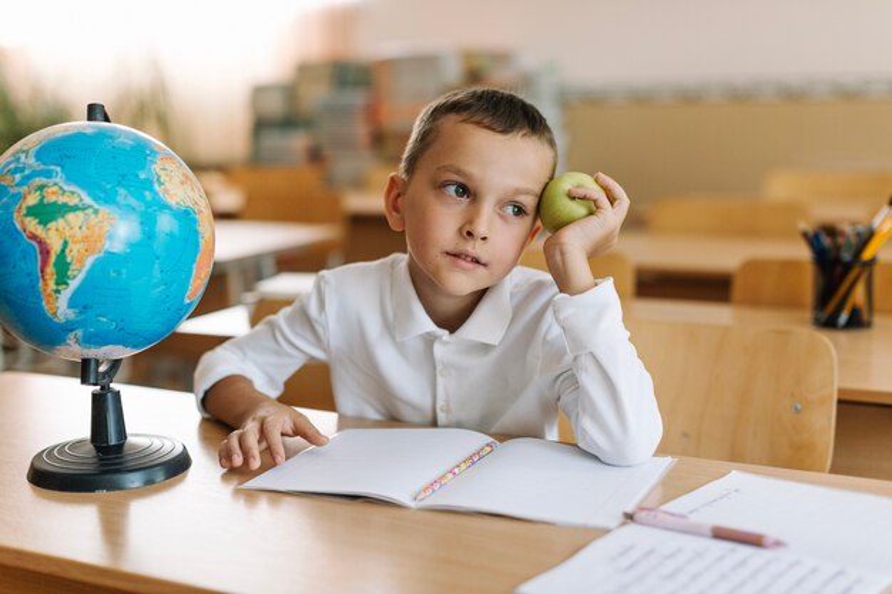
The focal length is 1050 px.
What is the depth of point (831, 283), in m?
2.254
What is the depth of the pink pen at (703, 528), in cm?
100.1
